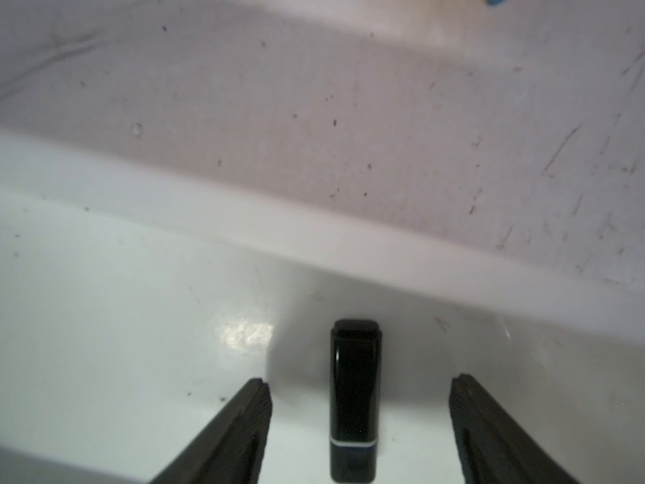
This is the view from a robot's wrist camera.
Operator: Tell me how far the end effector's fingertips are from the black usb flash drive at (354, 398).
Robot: 0.3 centimetres from the fingertips.
